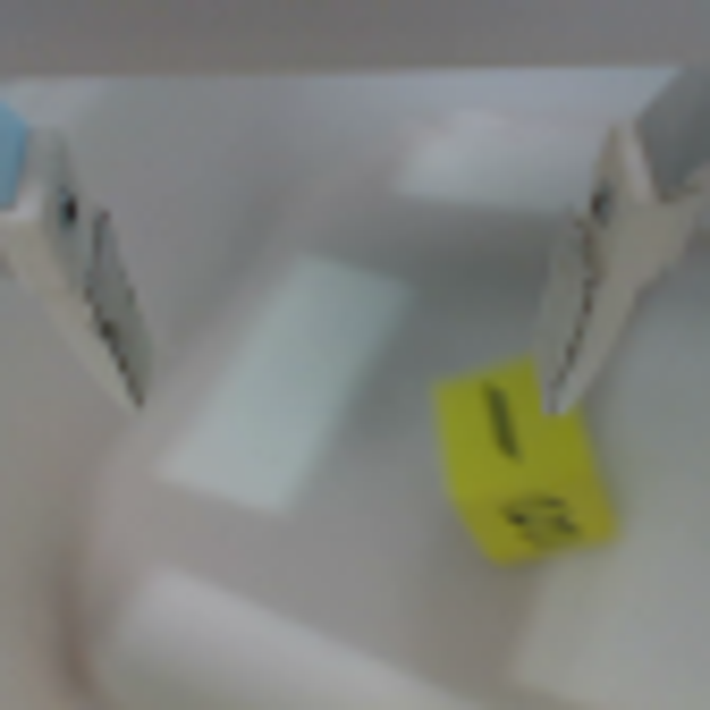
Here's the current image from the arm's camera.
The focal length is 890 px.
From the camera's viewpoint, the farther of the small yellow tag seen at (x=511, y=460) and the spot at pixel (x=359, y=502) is the spot at pixel (x=359, y=502).
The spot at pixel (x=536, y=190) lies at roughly 32.0 cm from the camera.
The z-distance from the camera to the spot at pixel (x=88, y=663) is 25.7 cm.
